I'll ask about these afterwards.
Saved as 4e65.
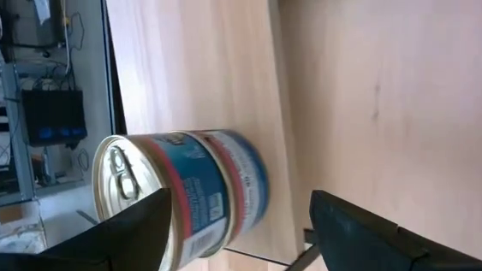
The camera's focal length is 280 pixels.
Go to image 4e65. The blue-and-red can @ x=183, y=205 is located 3 cm from the end effector's fingertips.
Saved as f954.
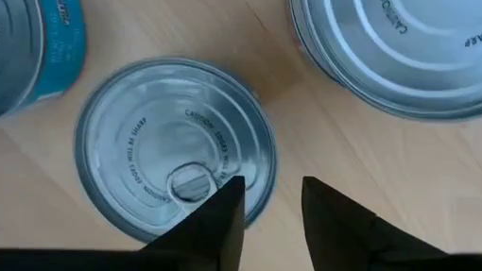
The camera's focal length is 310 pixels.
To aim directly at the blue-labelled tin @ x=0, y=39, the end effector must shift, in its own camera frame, up.
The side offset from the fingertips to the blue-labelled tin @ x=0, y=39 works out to 11 cm to the left.
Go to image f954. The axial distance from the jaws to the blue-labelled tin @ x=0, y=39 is 3 cm.
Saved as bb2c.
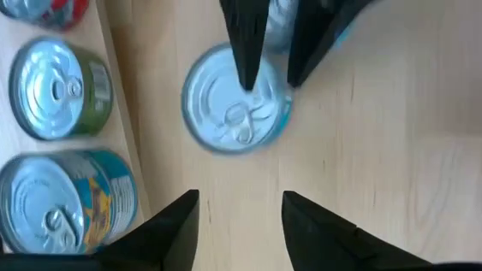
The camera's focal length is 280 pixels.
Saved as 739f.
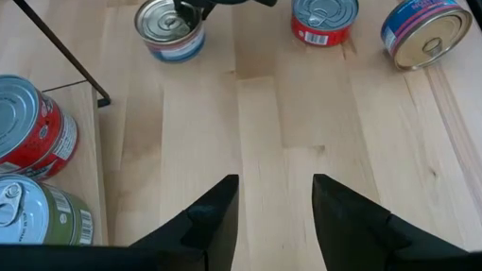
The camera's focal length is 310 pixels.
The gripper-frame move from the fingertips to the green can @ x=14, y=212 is 19 cm to the left, 8 cm down and 10 cm forward.
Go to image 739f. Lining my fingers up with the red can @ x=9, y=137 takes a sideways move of 21 cm to the left.
